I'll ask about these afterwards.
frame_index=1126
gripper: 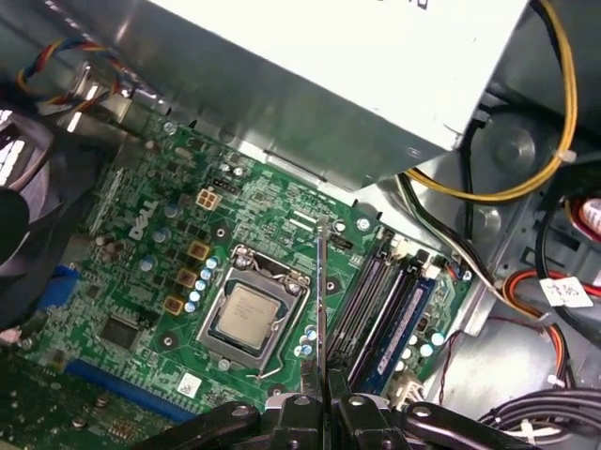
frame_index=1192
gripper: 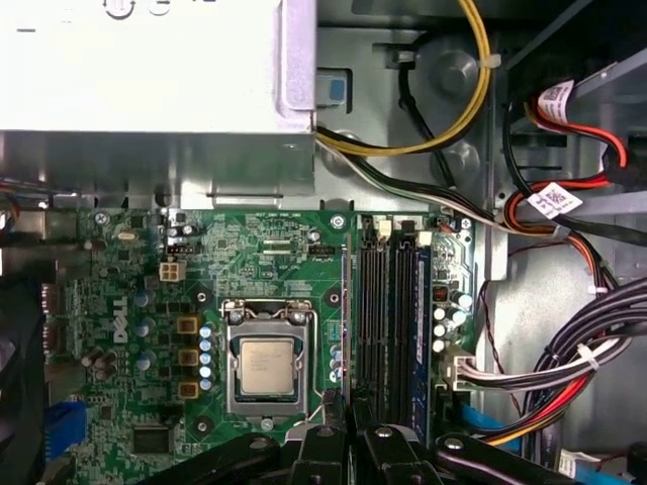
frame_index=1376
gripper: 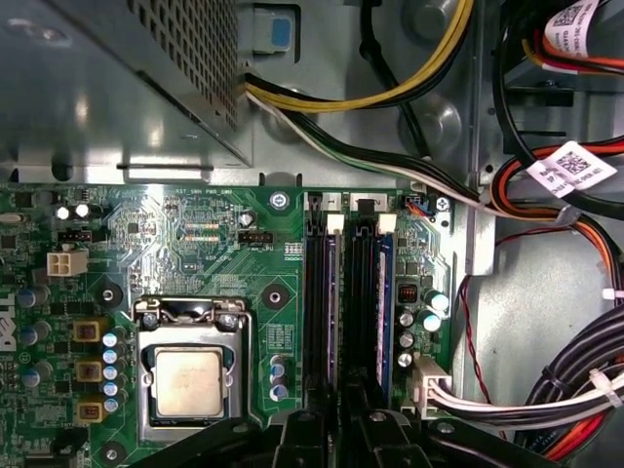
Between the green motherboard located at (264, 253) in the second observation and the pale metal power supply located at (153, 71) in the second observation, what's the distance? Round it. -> ~15 cm
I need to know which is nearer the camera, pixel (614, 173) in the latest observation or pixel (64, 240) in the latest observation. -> Should be pixel (614, 173) in the latest observation.
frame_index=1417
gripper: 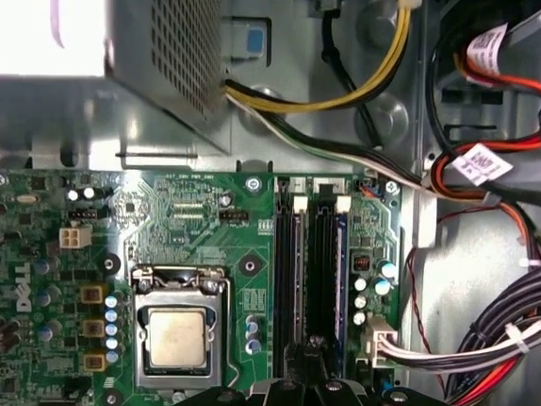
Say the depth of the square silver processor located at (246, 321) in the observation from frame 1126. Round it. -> About 22 cm.
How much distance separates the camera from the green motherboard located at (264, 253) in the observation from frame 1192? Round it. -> The camera is 23 cm from the green motherboard located at (264, 253) in the observation from frame 1192.
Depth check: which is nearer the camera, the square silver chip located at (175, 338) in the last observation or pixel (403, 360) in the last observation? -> Pixel (403, 360) in the last observation is in front.
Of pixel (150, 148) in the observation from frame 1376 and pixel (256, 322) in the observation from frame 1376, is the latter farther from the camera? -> Yep
